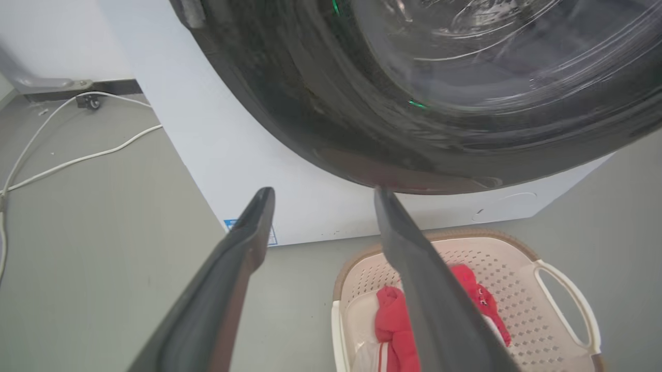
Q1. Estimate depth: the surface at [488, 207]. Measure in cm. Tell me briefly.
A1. About 47.5cm.

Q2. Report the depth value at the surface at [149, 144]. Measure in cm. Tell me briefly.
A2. 71.4cm, roughly.

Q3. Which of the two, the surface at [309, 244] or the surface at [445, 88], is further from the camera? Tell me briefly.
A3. The surface at [309, 244], I'd say.

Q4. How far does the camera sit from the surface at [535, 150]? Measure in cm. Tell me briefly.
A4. Close to 27.8cm.

